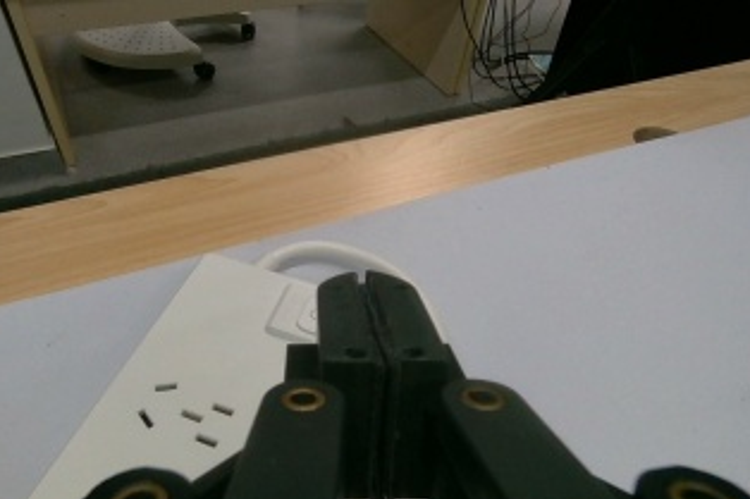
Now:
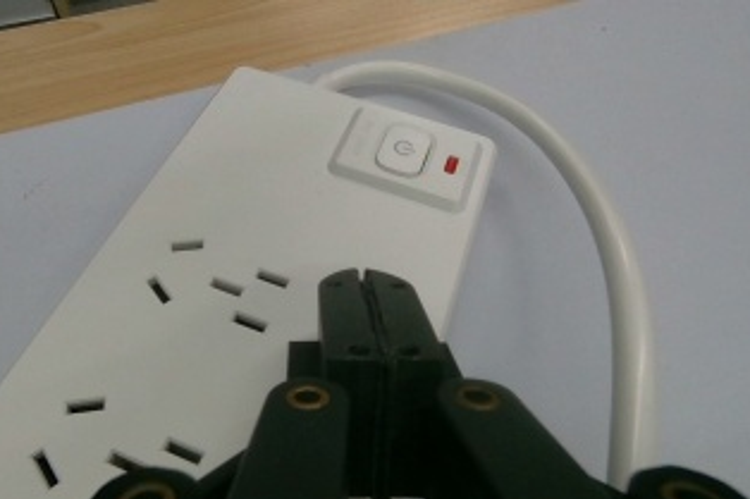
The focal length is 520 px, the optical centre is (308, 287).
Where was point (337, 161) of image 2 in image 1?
[271, 324]
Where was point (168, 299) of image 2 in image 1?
[152, 425]
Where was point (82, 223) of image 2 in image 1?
[90, 365]
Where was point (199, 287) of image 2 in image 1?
[173, 417]
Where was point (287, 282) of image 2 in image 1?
[233, 412]
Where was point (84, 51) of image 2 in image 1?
[93, 223]
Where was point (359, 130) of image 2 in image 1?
[287, 301]
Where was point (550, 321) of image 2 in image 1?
hidden
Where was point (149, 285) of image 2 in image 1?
[139, 415]
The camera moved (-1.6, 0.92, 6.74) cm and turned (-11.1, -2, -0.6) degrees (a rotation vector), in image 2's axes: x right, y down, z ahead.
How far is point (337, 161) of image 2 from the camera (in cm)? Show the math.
In image 1: (271, 324)
Lens distortion: small
Corrected for the turn = (271, 324) rotated by (11.1, 2, 0.6) degrees = (289, 223)
Parallax in y = 223 − 161 = 62 px
Pixels from centre = 223 − 287 = -64 px
Depth = (focal length × move down − pixels from centre × move ahead) ÷ parallax = (520 × 0.92 − (-64) × 6.74) ÷ 62 = (478.4 − (-431.36)) ÷ 62 = 909.76 ÷ 62 = 14.7 cm
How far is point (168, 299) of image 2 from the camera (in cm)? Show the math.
In image 1: (152, 425)
Lens distortion: small
Corrected for the turn = (152, 425) rotated by (11.1, 2, 0.6) degrees = (175, 319)
Parallax in y = 319 − 299 = 20 px
Pixels from centre = 319 − 287 = 32 px
Depth = (focal length × move down − pixels from centre × move ahead) ÷ parallax = (520 × 0.92 − 32 × 6.74) ÷ 20 = (478.4 − 215.68) ÷ 20 = 262.72 ÷ 20 = 13.1 cm
